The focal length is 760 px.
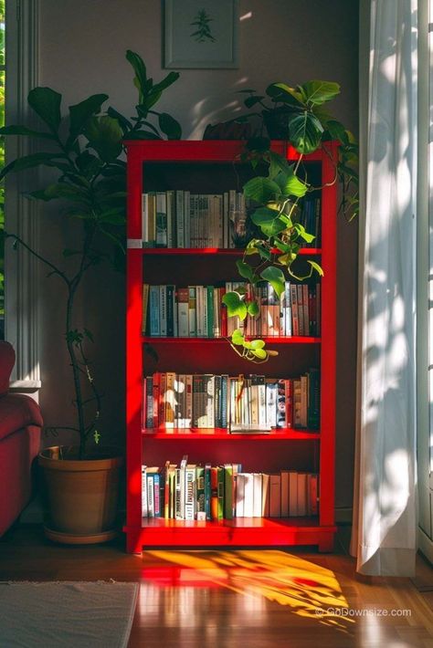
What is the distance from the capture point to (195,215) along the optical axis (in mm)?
3209

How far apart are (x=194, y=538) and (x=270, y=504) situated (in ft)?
1.24

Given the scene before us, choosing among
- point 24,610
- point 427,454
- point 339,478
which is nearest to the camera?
point 24,610

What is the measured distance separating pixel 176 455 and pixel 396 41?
2.02 metres

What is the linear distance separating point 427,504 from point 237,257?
1.35 metres

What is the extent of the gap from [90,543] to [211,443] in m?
0.71

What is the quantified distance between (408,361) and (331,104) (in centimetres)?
140

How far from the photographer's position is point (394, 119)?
110 inches

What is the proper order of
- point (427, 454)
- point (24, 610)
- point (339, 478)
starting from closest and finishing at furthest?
1. point (24, 610)
2. point (427, 454)
3. point (339, 478)

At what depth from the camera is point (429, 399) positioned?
2988 mm

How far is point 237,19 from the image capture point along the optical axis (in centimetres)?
354

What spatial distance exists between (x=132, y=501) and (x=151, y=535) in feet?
0.52

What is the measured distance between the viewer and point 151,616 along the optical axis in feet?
8.19

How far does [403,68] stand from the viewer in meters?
2.77

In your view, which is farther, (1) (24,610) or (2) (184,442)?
(2) (184,442)

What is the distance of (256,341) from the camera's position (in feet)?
10.1

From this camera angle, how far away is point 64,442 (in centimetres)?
360

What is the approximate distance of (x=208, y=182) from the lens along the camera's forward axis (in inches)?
139

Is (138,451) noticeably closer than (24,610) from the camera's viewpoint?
No

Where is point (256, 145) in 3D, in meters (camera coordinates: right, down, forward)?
(0.16, -0.71, 3.02)

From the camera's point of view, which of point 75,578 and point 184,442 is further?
point 184,442

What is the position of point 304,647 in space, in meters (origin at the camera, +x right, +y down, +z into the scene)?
(0.26, 0.97, 2.28)

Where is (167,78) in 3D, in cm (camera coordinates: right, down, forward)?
(-20, -103, 318)
